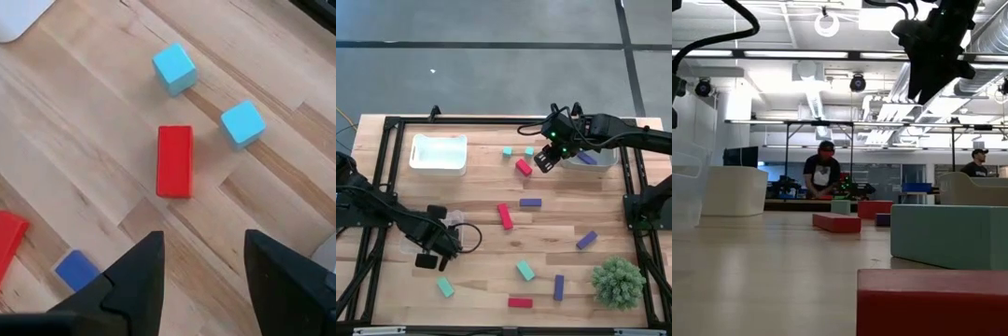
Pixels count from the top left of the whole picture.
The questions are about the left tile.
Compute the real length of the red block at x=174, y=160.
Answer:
about 2.5 inches
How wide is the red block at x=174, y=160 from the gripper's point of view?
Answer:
about 1.2 inches
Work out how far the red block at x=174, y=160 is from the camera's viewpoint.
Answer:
about 11.3 inches
